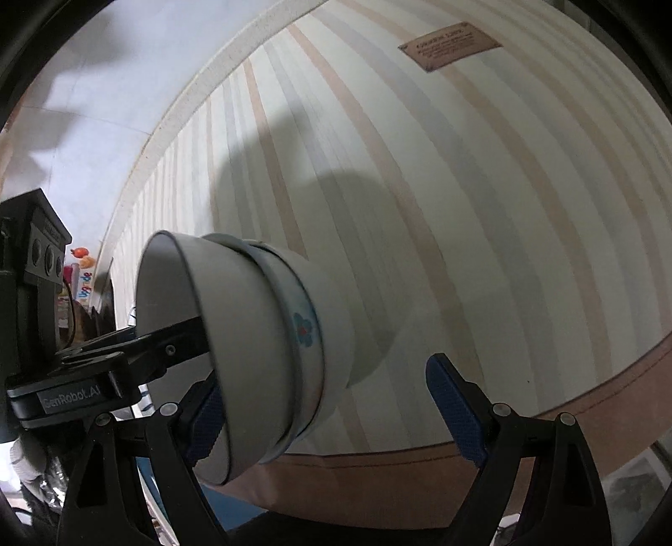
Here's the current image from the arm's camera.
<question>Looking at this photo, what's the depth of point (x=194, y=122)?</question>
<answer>About 11.8in.</answer>
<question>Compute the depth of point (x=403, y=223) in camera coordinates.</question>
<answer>About 5.8in.</answer>
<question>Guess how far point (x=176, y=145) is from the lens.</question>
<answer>About 12.9in.</answer>
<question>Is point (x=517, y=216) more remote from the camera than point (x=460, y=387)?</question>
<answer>Yes.</answer>
